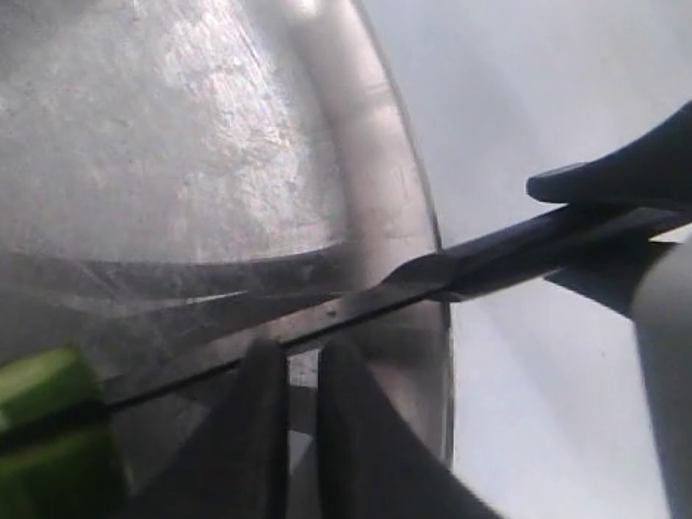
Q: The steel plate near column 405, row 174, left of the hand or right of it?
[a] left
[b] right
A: [b] right
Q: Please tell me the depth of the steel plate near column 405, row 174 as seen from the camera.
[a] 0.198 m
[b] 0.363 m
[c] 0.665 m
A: [a] 0.198 m
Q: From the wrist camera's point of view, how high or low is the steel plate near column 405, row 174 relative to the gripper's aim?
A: up: 0.009 m
